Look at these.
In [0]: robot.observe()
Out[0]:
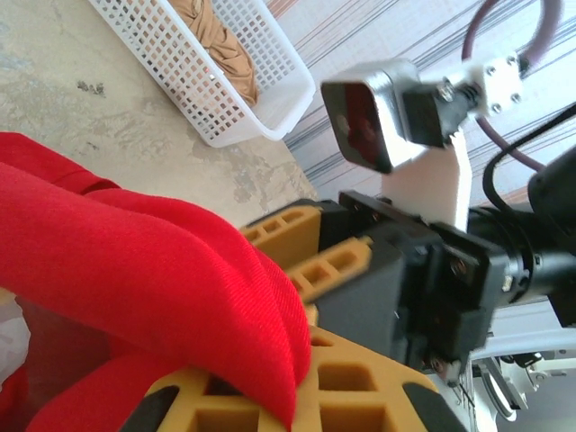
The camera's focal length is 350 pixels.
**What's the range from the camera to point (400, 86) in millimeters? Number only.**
133

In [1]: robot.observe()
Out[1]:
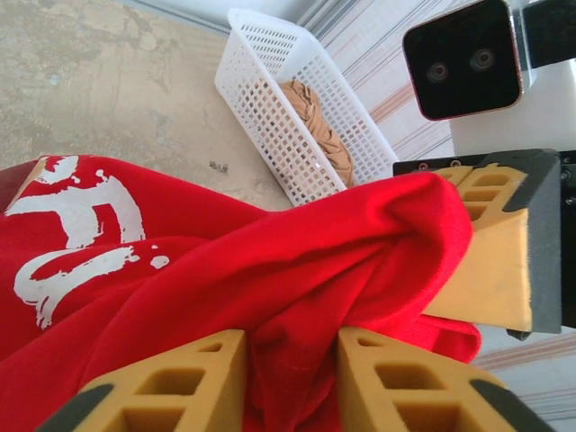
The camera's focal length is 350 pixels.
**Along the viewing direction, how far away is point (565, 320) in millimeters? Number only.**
129

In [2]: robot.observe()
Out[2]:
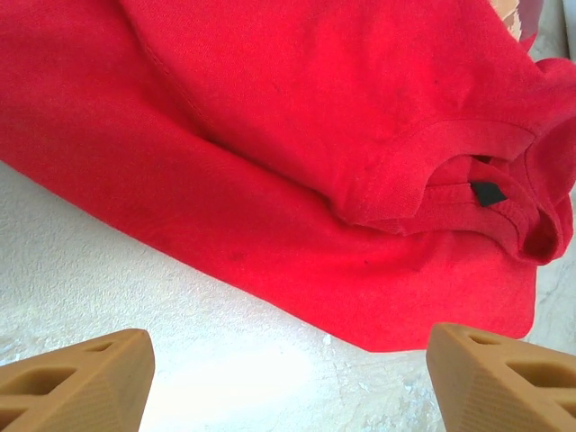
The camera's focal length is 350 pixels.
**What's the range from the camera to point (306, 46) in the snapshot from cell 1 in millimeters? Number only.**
649

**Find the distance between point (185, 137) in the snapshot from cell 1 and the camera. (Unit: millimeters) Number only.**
442

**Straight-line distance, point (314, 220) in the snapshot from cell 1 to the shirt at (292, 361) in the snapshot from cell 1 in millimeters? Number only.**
34

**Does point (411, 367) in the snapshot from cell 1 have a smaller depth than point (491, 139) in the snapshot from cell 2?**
yes

